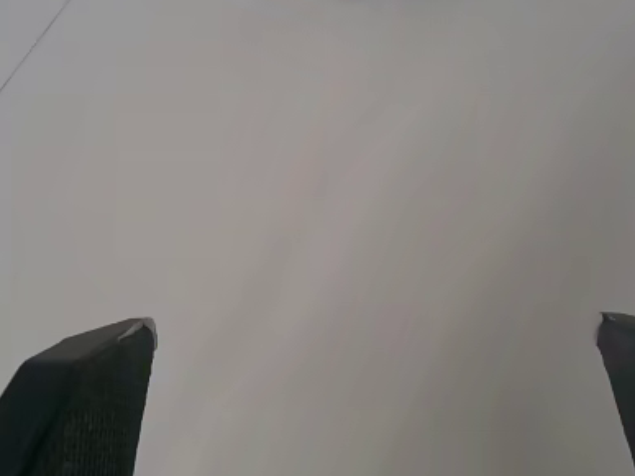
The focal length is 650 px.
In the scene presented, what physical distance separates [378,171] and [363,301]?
0.041m

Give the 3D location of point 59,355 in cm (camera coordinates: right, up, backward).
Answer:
(-3.1, -1.4, -7.6)

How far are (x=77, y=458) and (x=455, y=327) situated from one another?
4.20 inches

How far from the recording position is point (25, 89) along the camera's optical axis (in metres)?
0.258

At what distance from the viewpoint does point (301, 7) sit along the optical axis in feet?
0.741

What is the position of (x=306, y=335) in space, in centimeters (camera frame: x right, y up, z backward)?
(-0.3, -2.6, -16.9)

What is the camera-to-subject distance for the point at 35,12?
275mm

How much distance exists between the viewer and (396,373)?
156mm

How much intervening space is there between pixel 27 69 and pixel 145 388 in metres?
0.210

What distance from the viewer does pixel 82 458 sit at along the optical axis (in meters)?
0.071

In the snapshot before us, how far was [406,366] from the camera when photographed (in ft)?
0.515

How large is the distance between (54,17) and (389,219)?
17.6 cm

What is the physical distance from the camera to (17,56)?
268 mm

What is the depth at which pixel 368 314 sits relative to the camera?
16.8cm

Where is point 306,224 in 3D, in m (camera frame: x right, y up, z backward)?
(-0.003, 0.004, -0.188)

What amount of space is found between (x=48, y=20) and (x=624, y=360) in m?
0.259

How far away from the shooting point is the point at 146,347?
0.313 feet
